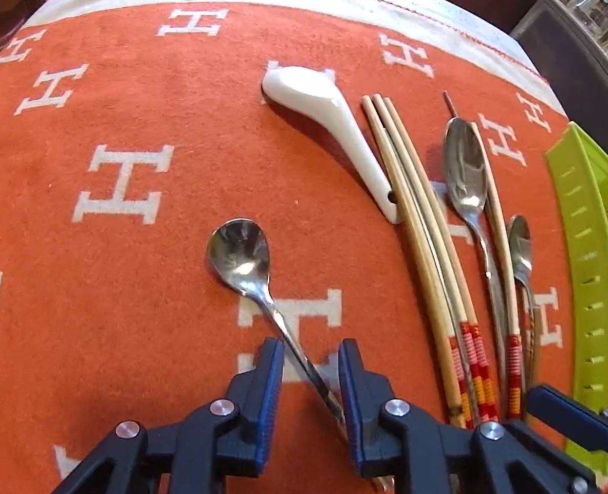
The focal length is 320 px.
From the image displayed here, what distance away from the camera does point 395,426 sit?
69mm

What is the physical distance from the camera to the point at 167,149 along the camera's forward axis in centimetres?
14.8

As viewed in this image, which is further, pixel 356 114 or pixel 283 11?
pixel 283 11

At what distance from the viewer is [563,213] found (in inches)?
8.27

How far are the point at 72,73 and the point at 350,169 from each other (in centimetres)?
20.5

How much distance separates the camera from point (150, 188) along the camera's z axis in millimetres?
139

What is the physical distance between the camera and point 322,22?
217mm

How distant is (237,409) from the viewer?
0.257 feet

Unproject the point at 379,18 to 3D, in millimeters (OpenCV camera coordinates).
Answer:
(70, -222, 242)

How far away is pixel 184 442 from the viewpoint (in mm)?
63

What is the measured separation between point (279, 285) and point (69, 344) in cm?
10.2

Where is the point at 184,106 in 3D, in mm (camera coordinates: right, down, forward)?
(-69, -81, 159)

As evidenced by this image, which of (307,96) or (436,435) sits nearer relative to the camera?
(436,435)

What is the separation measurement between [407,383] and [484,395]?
1.95 inches

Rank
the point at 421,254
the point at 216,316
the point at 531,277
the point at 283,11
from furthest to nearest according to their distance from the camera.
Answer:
the point at 283,11 → the point at 531,277 → the point at 421,254 → the point at 216,316

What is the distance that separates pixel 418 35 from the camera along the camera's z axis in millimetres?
249

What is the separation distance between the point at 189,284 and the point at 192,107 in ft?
0.332

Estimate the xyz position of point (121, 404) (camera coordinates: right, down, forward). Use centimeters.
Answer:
(-7.8, 6.5, 10.5)

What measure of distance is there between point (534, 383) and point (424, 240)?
0.379 ft

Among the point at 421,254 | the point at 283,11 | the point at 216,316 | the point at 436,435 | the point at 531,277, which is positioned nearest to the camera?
the point at 436,435

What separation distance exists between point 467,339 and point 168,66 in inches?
9.51

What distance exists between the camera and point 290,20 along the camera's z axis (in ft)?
0.686

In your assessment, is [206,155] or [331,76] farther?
[331,76]
